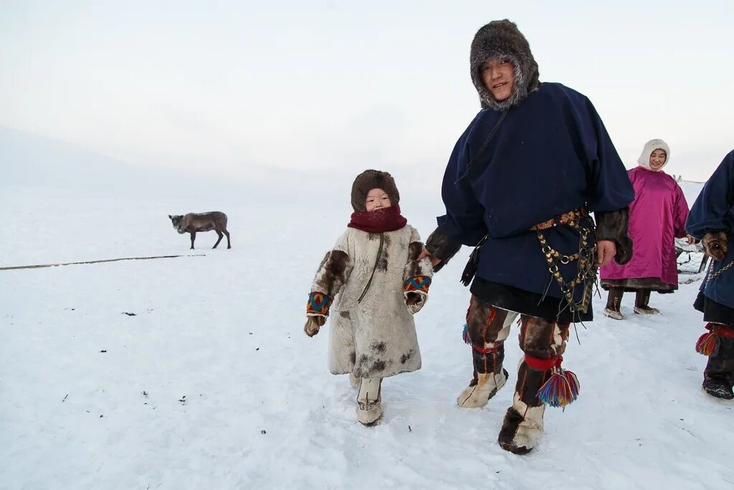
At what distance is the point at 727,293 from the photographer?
8.34ft

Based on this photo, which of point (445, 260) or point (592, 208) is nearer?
point (592, 208)

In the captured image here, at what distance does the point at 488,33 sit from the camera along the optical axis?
1.94 metres

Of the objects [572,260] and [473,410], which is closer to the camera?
[572,260]

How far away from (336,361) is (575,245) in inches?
62.4

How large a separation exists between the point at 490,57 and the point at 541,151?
53cm

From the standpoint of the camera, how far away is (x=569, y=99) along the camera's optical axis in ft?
6.26

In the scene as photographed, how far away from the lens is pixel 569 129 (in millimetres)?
1901

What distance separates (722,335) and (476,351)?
5.75ft

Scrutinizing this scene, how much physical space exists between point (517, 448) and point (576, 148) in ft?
5.19

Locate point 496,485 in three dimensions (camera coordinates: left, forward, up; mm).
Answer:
(-630, 1887, -1169)

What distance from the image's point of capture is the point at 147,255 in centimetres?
907

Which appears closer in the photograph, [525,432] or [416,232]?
[525,432]

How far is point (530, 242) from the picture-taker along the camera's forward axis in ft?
6.53

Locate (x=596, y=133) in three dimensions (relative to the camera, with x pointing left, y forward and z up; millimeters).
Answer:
(-1142, 1933, 557)

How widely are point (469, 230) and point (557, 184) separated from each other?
587 mm

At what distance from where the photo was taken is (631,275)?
4422 millimetres

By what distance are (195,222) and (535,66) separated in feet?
32.6

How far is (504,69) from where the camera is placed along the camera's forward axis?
1.95 meters

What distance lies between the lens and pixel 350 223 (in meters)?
2.51

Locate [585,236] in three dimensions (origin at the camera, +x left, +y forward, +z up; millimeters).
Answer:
(-1114, 1972, 44)
